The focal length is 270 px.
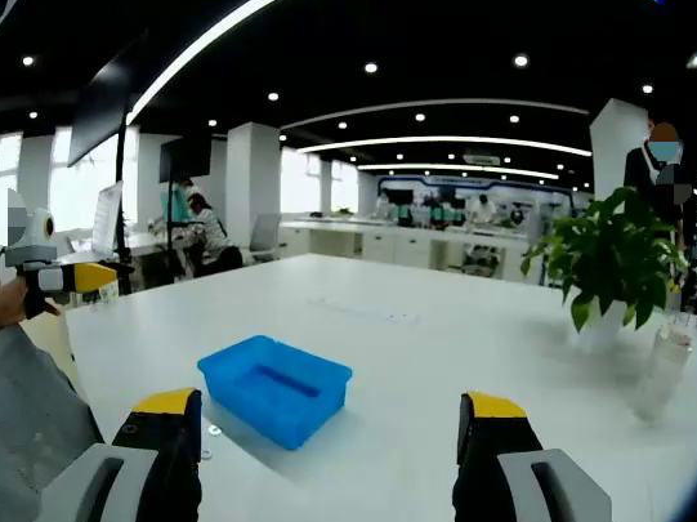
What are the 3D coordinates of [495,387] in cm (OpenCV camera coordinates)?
(22.8, 19.1, 34.0)

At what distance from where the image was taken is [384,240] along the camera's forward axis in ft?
9.46

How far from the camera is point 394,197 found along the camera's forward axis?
5.63 m

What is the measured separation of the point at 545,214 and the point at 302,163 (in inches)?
181.14

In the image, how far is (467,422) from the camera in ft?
0.37

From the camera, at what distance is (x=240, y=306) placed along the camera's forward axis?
63.7cm

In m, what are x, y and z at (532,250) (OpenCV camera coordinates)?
(0.430, -0.024, 0.528)

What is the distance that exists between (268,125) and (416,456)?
492.2 cm

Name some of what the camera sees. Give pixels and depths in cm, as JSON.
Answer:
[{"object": "blue container", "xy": [245, 411], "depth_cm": 25.9}]

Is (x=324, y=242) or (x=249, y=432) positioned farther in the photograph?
(x=324, y=242)

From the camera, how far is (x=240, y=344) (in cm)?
35.7

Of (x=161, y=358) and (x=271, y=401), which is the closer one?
(x=271, y=401)

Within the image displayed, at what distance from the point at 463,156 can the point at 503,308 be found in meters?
5.38

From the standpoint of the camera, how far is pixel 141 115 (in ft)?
9.54

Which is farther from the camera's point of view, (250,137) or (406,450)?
(250,137)

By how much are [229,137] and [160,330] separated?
4.64 meters

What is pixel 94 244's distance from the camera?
0.69 metres

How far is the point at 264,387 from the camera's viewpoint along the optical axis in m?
0.34
